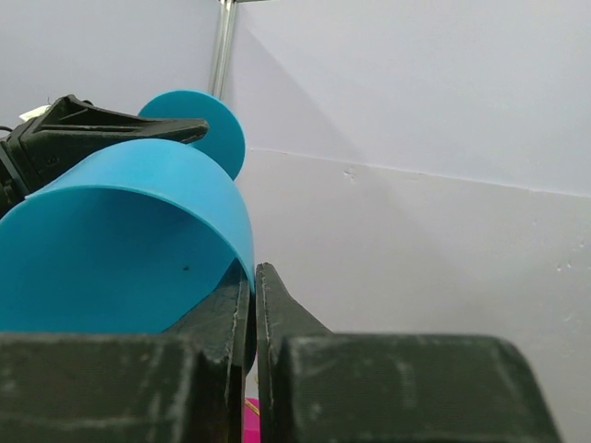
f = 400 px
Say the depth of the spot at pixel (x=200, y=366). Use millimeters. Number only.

41

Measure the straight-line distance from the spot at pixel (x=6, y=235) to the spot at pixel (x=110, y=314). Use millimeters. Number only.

54

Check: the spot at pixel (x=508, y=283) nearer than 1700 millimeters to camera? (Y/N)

Y

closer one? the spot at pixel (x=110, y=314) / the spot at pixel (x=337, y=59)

spot at pixel (x=110, y=314)

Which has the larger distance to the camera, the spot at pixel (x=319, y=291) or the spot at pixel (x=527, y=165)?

spot at pixel (x=319, y=291)

